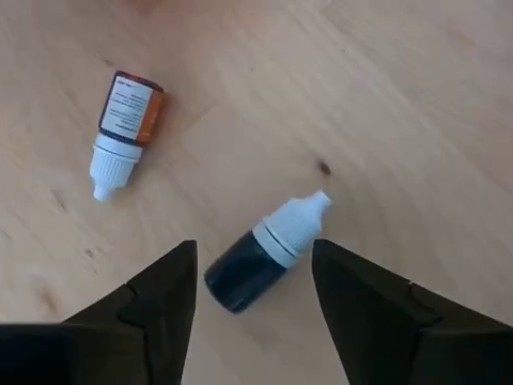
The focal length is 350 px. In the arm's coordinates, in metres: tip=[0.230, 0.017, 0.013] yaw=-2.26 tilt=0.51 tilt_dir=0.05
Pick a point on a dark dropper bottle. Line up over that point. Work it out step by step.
Dark dropper bottle: at (264, 253)
Going straight down, the gripper lands at: (254, 253)
Gap right in the picture ≈ 0.003 m
Gap up in the picture ≈ 0.000 m
Picture right, in the arm's axes = (cos(yaw), sin(yaw)) = (cos(-2.26), sin(-2.26)) = (-0.636, -0.772)
Picture up, in the arm's axes = (-sin(yaw), cos(yaw)) = (0.772, -0.636)
Move = gap right × picture right + gap up × picture up = 0.003 × (-0.636, -0.772) + 0.000 × (0.772, -0.636) = (-0.002, -0.002) m
Goal = tip + move = (0.230, 0.017) + (-0.002, -0.002) = (0.228, 0.015) m
Length of the move = √((-0.002)² + (-0.002)²) = 0.003 m
Lined up before the move (within 0.02 m)? 0.003 < 0.02, so yes
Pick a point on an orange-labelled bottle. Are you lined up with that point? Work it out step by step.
Orange-labelled bottle: at (124, 128)
Going straight down, the gripper lands at: (254, 253)
Gap right in the picture ≈ -0.048 m
Gap up in the picture ≈ 0.042 m
Picture right, in the arm's axes = (cos(yaw), sin(yaw)) = (cos(-2.26), sin(-2.26)) = (-0.636, -0.772)
Picture up, in the arm's axes = (-sin(yaw), cos(yaw)) = (0.772, -0.636)
Move = gap right × picture right + gap up × picture up = -0.048 × (-0.636, -0.772) + 0.042 × (0.772, -0.636) = (0.063, 0.010) m
Goal = tip + move = (0.230, 0.017) + (0.063, 0.010) = (0.293, 0.027) m
Length of the move = √(0.063² + 0.010²) = 0.064 m
Lined up (within 0.02 m)? 0.064 ≥ 0.02, so no
